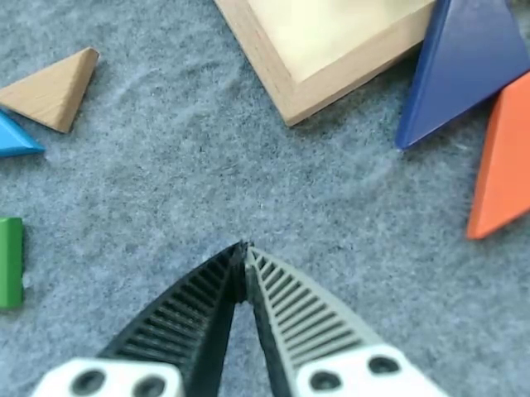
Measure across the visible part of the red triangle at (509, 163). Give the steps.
Physical size ≈ 4.8 cm
Opposite edges: (496, 229), (527, 74)
Apparent size = √((527 - 496)² + (229 - 74)²) = 158 px
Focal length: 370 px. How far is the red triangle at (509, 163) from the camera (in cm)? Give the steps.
Depth = focal length × physical size / apparent size = 370 × 4.8 / 158 = 11.2 cm
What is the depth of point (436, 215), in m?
0.123
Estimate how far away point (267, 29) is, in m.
0.133
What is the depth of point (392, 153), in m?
0.127
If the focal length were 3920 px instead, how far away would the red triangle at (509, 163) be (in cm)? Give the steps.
Depth = focal length × physical size / apparent size = 3920 × 4.8 / 158 = 119.1 cm
